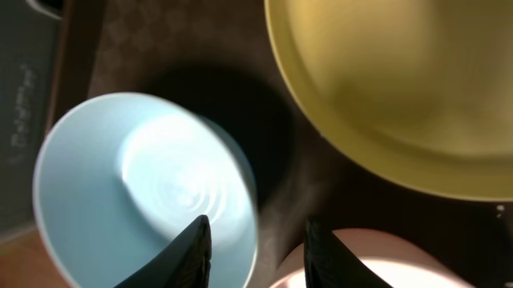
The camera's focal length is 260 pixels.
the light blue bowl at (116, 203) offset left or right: Left: 3.6 inches
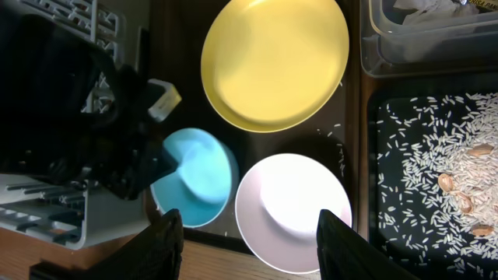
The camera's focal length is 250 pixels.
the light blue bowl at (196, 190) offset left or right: Left: 2.9 inches
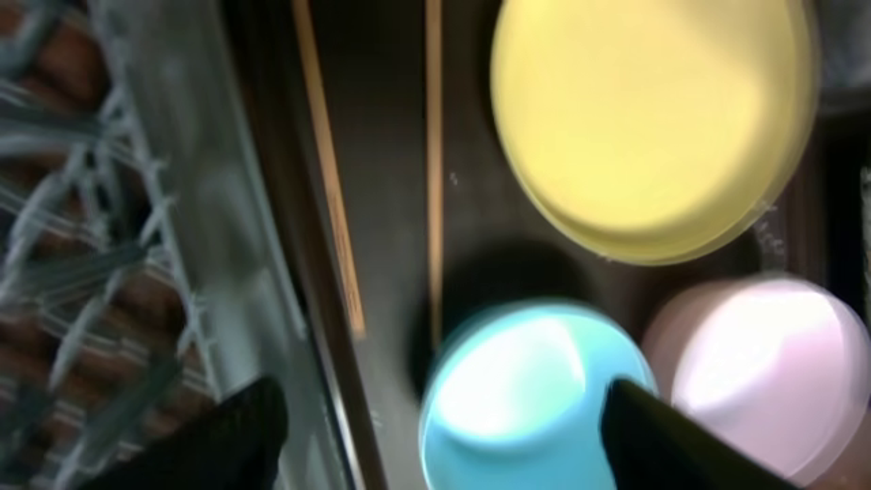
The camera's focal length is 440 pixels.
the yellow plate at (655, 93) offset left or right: Right: 4.8 inches
